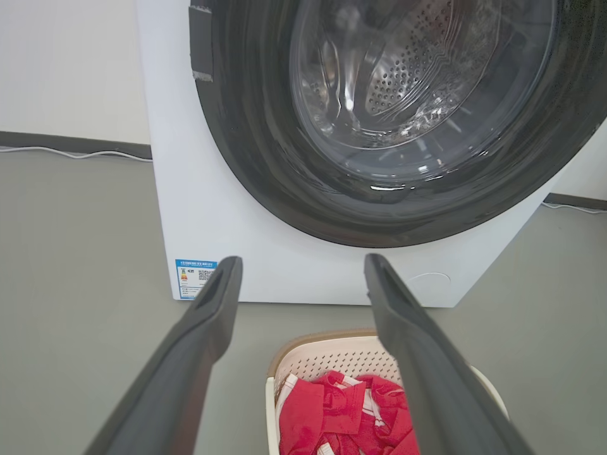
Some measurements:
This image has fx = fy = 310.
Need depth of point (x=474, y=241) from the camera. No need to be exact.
53 cm.
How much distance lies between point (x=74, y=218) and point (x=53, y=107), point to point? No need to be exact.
44 cm.
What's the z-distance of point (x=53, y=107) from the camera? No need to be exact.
90 cm.
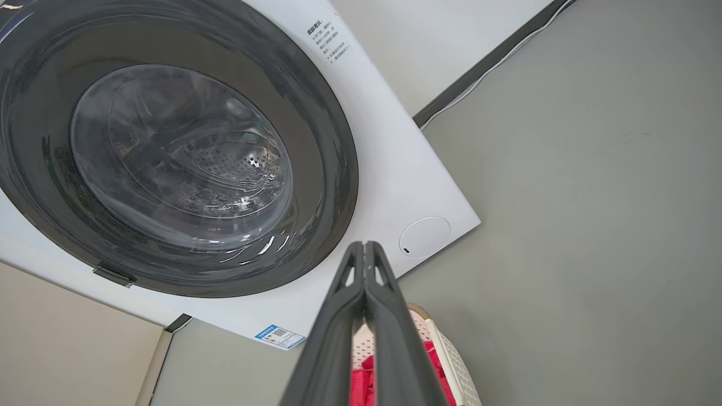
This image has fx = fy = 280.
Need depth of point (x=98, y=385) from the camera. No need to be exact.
111 cm.
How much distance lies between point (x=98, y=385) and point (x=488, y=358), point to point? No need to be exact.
155 cm.
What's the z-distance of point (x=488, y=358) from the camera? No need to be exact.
42 cm.
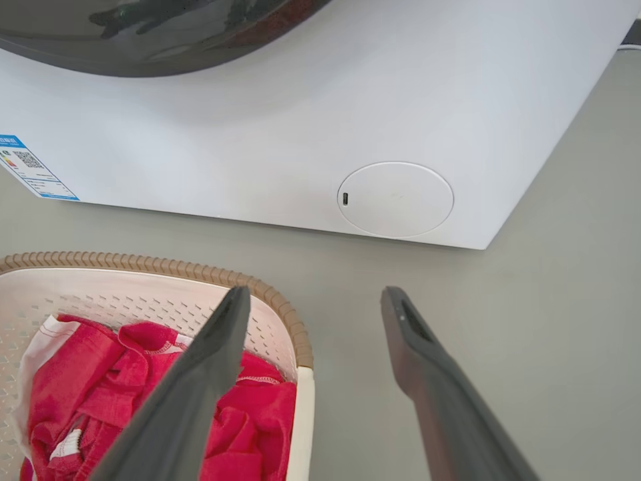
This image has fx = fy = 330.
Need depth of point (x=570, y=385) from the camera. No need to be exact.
27 cm.
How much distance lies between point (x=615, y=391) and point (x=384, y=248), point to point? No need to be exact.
23 cm.
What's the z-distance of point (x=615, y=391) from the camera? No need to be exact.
26 cm.
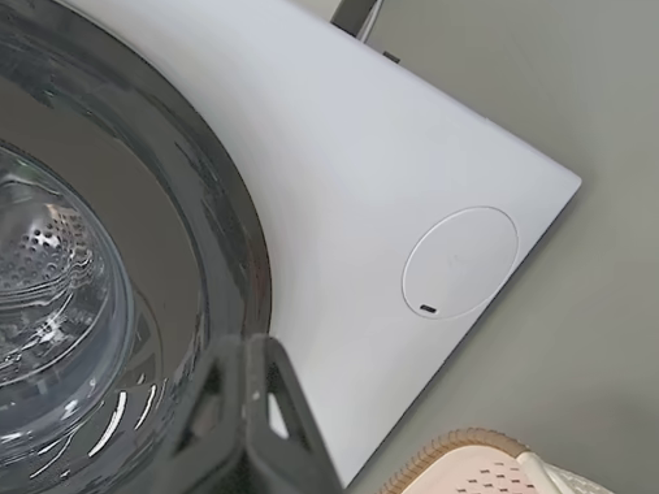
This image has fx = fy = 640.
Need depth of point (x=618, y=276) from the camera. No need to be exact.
52 cm.
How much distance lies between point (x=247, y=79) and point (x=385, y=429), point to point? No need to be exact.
37 cm.
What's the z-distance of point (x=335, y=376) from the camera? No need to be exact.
56 cm.
